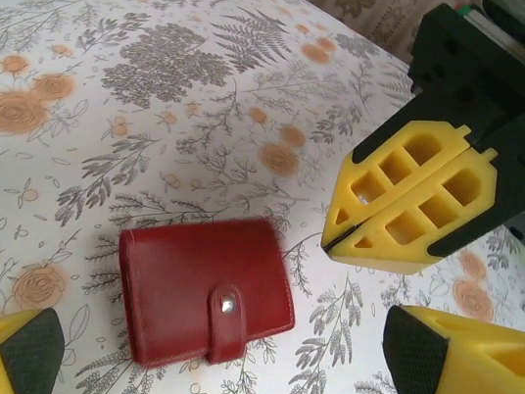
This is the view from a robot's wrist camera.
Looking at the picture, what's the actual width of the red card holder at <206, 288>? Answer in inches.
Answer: Maybe 3.8 in.
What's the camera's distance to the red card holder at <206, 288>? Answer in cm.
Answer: Roughly 21.1 cm from the viewpoint.
